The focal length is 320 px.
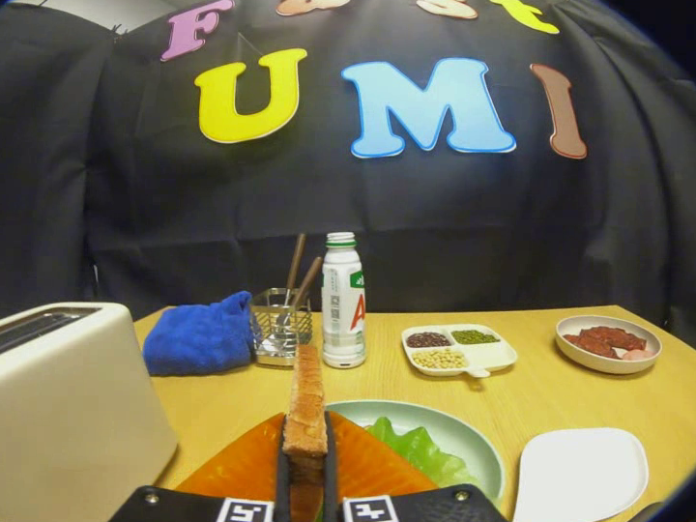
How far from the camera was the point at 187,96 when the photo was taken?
70.1 cm

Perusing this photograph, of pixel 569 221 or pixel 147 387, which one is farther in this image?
pixel 569 221

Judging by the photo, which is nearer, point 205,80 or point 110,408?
point 110,408

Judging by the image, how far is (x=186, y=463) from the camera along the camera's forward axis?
0.686 feet

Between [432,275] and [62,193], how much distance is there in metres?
1.115

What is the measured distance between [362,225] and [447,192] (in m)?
0.203

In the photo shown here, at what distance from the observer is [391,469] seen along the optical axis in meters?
0.083

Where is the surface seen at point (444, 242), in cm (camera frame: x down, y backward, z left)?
(-4.9, -66.0, -20.7)

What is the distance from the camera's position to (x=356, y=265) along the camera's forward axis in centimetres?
41.7

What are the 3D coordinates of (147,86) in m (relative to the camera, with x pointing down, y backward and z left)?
(-0.673, -0.708, 0.602)

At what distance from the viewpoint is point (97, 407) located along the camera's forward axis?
0.135 m

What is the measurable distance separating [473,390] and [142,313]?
2.994 ft

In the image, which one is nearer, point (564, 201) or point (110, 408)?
point (110, 408)

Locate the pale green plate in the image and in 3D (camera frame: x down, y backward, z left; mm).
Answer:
(469, 442), at (178, -222, -115)

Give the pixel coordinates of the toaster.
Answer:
[38,416]

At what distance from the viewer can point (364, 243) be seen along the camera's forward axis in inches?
26.84

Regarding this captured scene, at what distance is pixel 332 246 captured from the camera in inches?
16.48

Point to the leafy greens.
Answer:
(420, 449)

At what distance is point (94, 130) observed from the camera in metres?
0.730

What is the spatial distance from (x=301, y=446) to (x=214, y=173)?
30.47 inches
